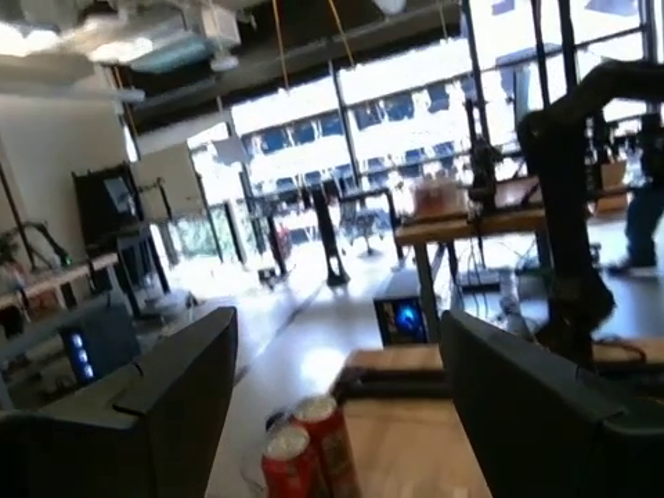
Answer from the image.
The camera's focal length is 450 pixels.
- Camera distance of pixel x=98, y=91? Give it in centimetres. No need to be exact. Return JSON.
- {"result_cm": 479}
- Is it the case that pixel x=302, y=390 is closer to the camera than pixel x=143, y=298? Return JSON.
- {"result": true}
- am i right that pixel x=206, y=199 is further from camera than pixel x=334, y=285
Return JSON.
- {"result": true}
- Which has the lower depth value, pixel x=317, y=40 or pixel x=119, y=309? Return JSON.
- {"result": "pixel x=119, y=309"}
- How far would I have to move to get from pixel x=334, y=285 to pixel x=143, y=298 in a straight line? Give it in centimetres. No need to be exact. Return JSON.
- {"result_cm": 198}
